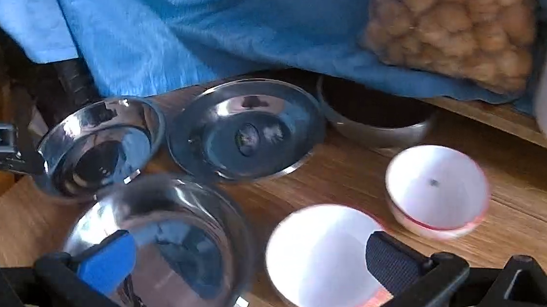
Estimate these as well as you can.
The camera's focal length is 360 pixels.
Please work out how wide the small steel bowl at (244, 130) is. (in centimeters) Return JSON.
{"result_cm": 17.2}
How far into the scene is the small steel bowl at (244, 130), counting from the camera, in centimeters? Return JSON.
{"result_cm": 41.7}
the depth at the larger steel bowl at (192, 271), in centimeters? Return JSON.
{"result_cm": 28.6}
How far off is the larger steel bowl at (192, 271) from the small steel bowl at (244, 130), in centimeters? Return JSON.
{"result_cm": 18.3}
